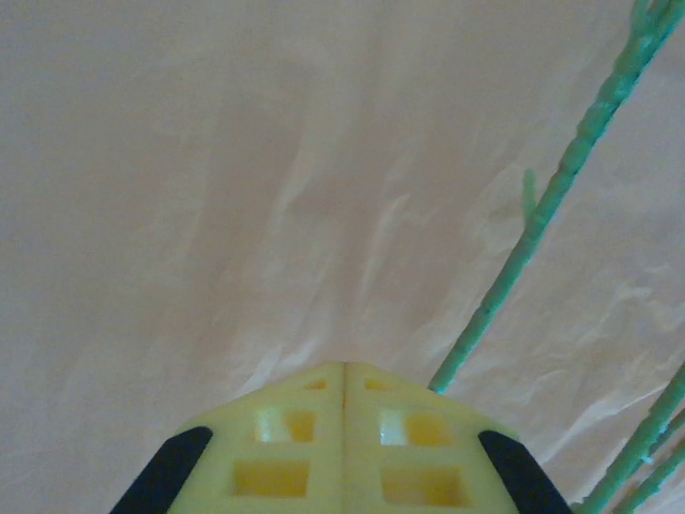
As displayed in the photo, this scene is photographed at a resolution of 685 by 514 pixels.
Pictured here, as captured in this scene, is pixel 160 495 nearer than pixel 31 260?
Yes

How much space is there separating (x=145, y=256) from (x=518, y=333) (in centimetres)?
11.6

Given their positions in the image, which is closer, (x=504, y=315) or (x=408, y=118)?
(x=408, y=118)

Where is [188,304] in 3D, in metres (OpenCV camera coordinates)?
(-0.038, 0.012, 0.104)

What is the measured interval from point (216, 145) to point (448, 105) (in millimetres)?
61

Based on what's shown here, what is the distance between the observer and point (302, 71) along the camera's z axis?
0.098 m

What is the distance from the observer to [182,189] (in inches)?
3.79

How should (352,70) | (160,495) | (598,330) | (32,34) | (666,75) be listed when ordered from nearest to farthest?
(160,495) → (32,34) → (352,70) → (666,75) → (598,330)

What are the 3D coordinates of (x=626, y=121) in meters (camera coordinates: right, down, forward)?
(0.090, -0.042, 0.130)

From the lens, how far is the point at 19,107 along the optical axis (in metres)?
0.083

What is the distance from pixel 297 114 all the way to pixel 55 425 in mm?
96

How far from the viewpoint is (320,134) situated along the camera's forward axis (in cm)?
10.3

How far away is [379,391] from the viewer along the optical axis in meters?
0.078

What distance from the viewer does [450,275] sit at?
4.92 inches

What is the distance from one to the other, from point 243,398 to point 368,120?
0.071m

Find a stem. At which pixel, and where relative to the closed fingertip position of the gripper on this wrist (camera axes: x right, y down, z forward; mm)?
(557, 193), offset (66, -49, 34)

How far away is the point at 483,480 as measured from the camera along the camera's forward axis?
53 mm

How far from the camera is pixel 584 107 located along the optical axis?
0.124 meters
